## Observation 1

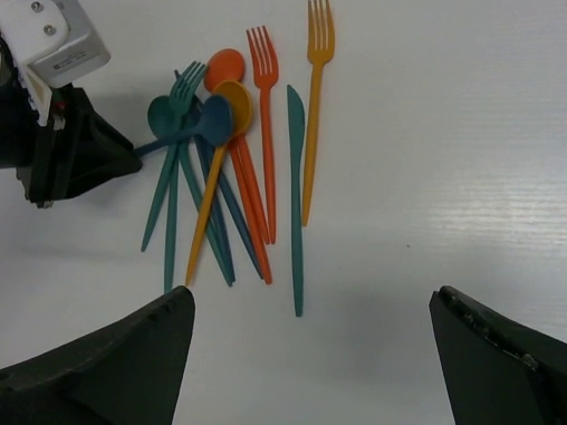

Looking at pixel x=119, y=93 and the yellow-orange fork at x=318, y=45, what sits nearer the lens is the yellow-orange fork at x=318, y=45.
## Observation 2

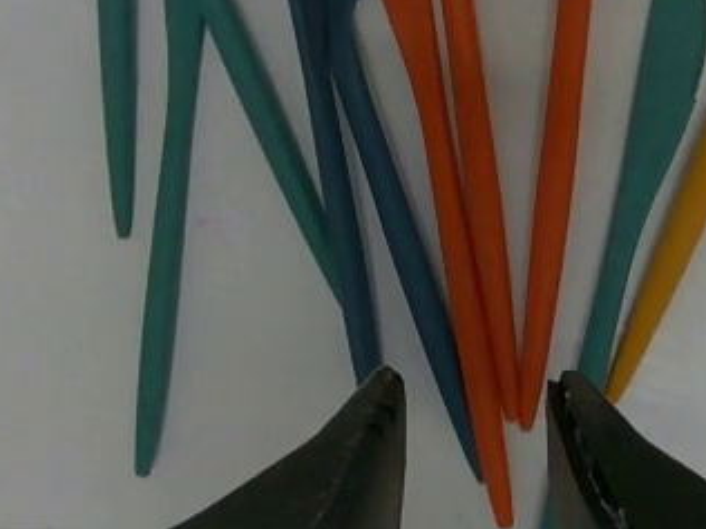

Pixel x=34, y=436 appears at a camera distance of 29.1 cm.
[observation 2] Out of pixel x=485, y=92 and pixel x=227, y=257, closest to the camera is pixel x=485, y=92.
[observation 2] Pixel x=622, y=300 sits 21.0 cm from the camera.
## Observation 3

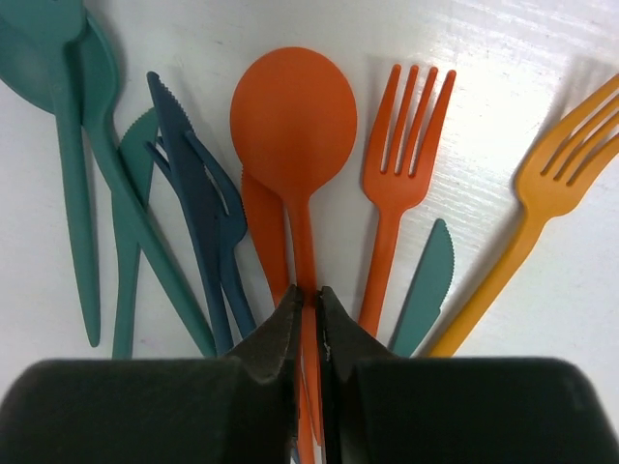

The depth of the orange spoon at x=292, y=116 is 11.9 cm.
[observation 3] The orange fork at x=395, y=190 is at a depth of 13.0 cm.
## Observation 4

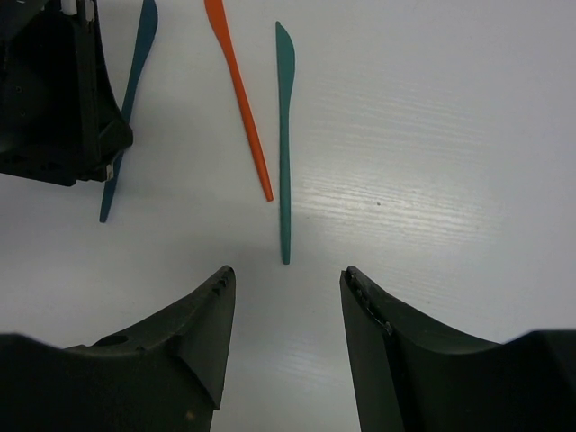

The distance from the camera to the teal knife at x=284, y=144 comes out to 27.4 cm.
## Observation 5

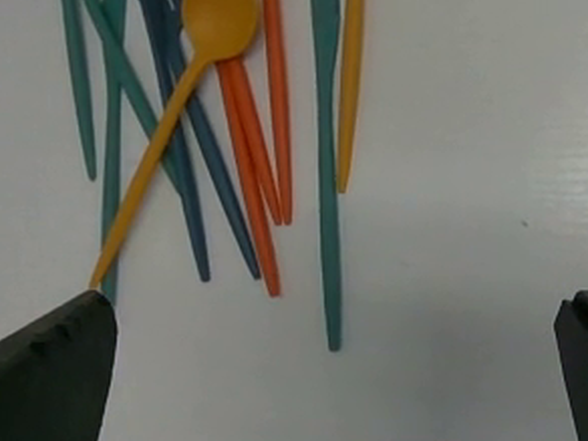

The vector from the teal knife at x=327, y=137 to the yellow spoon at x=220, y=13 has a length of 7.7 cm.
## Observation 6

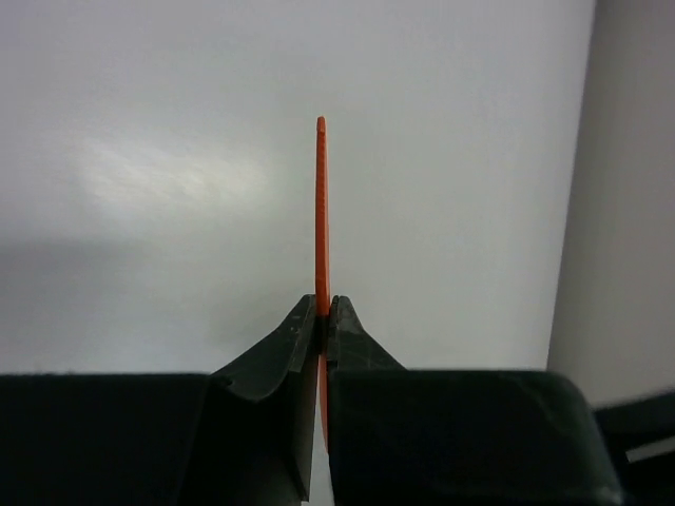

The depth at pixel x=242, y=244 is 29.3 cm.
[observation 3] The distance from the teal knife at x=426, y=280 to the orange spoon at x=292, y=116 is 7.8 cm.
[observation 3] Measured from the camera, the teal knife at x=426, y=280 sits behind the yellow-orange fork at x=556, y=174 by 2.1 cm.
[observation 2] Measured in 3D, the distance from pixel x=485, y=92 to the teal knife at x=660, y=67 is 4.1 cm.
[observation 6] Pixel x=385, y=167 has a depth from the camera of 36.9 cm.
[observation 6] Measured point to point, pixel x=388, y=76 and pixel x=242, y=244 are 19.7 cm apart.
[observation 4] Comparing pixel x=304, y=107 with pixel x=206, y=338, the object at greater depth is pixel x=304, y=107.
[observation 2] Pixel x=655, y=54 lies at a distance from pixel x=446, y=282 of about 7.7 cm.
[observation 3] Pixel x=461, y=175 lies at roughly 12.8 cm from the camera.
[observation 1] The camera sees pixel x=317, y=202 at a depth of 34.8 cm.
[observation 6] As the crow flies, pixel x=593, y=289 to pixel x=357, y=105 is 58.9 cm.
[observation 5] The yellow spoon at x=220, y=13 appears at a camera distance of 36.8 cm.
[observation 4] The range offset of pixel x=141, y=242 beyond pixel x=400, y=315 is 18.8 cm.
